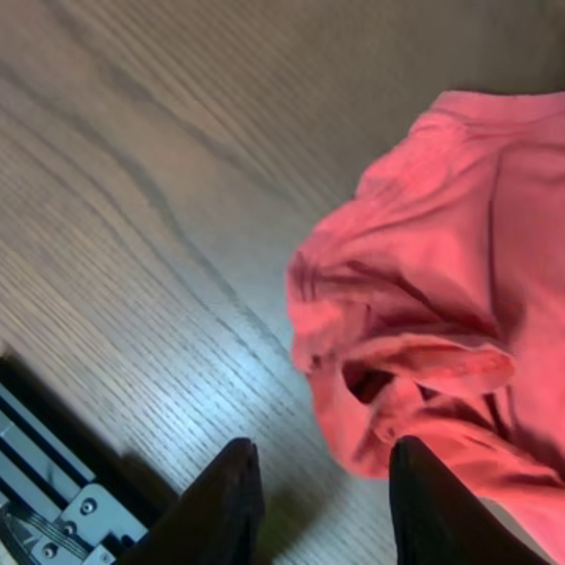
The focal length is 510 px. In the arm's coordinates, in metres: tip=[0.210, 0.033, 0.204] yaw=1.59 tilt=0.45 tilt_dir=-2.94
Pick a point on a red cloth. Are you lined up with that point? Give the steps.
Red cloth: pixel (557, 283)
Where the gripper would land: (354, 334)
Offset right in the picture ≈ 0.124 m
Offset up in the picture ≈ 0.031 m
Picture right, in the arm's axes = (cos(yaw), sin(yaw)) = (cos(1.59), sin(1.59)) = (-0.019, 1.000)
Picture up, in the arm's axes = (-sin(yaw), cos(yaw)) = (-1.000, -0.019)
Move = offset right × picture right + offset up × picture up = 0.124 × (-0.019, 1.000) + 0.031 × (-1.000, -0.019) = (-0.033, 0.123) m
Goal = tip + move = (0.210, 0.033) + (-0.033, 0.123) = (0.177, 0.156) m
Distance to move = √((-0.033)² + 0.123²) = 0.127 m
Lined up (within 0.02 m)? 0.127 ≥ 0.02, so no
